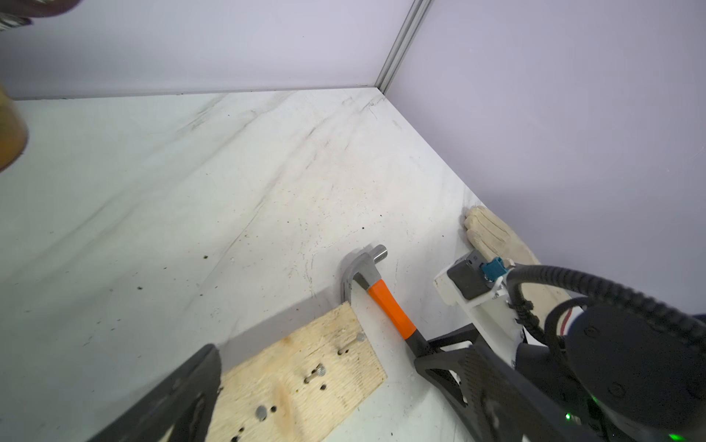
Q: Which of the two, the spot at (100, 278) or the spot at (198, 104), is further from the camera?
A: the spot at (198, 104)
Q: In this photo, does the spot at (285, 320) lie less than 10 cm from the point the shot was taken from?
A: nope
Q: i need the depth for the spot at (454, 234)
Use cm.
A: ~48.3 cm
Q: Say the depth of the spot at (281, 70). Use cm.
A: ~51.2 cm
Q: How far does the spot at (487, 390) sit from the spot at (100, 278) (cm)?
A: ~31.2 cm
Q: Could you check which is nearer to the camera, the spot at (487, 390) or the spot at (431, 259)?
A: the spot at (487, 390)
